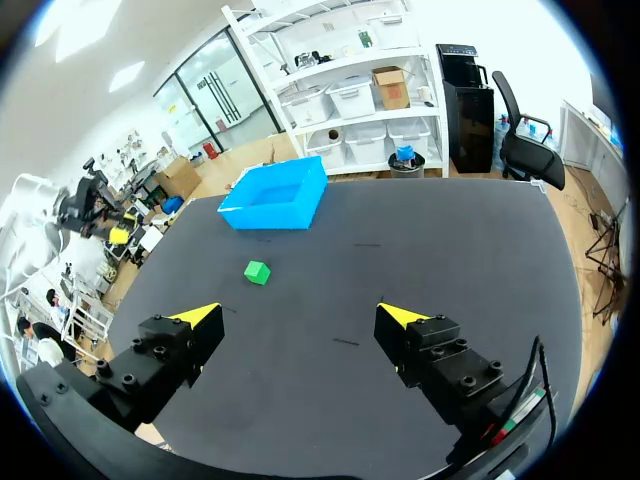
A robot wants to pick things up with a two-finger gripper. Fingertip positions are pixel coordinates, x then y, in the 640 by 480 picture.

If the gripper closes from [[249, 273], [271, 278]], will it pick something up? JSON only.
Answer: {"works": true}

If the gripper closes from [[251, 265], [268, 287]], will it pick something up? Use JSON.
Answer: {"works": true}

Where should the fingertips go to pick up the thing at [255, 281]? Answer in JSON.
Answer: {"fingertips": [[250, 293], [268, 258]]}

